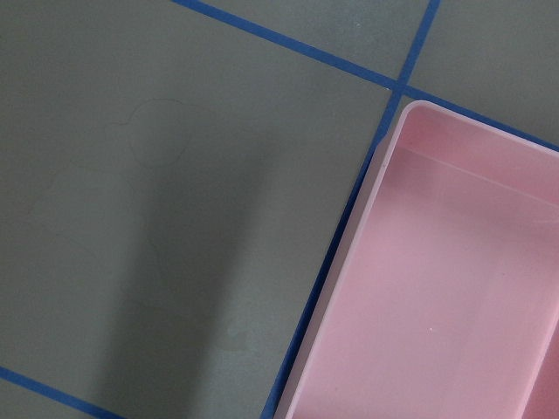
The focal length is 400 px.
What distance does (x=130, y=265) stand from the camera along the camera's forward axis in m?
0.384

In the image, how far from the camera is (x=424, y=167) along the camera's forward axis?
384 mm

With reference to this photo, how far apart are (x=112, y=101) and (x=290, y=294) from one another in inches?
9.88

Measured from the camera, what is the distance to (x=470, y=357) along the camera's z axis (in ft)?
1.255

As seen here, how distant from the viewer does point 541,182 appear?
1.150 feet

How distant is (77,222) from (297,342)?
0.784 feet

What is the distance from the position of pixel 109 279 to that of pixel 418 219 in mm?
299

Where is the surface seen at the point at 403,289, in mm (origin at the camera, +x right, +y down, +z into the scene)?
(116, 77, 383)

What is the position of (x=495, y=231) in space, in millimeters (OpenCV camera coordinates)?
(205, 22, 384)

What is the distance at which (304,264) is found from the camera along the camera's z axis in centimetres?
38.5

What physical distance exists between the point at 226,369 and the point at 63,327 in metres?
0.160

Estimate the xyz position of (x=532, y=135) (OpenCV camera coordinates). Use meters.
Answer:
(0.241, -0.070, 0.386)

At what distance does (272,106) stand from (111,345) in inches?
10.80

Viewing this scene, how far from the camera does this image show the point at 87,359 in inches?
15.09

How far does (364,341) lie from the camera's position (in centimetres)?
38.2

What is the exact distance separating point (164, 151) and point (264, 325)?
19.1 centimetres

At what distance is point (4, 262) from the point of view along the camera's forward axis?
0.384 metres

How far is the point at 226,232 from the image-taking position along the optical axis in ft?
1.263
